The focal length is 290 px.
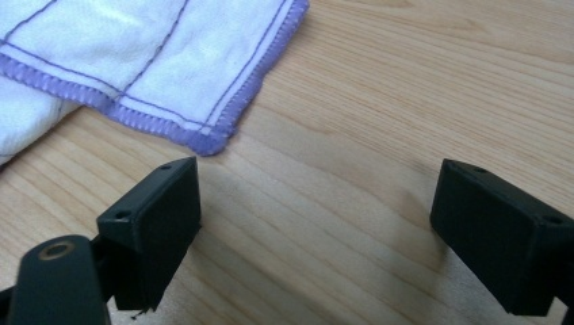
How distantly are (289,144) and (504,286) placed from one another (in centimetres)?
7.8

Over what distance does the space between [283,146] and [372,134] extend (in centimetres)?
3.6

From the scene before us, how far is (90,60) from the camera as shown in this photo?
11.9cm

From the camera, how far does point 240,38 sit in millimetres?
133

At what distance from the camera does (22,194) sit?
0.107 m

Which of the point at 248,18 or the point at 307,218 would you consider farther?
the point at 248,18

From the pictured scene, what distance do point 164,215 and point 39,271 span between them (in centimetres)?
2.4

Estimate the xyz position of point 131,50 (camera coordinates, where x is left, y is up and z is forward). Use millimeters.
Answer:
(64, 47, 122)

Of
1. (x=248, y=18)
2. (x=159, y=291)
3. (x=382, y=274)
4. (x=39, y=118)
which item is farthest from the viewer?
(x=248, y=18)

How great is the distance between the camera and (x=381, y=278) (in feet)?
0.306

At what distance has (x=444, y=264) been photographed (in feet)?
0.312

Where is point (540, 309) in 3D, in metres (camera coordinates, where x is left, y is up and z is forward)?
(-0.055, -0.031, 0.063)

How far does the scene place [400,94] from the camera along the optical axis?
0.127 m

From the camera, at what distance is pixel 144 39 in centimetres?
12.3

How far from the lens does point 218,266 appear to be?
95mm

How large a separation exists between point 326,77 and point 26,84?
121mm

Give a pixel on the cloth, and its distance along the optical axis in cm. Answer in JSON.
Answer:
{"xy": [148, 61], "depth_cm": 12.4}

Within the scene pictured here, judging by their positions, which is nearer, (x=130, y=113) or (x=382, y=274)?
(x=382, y=274)
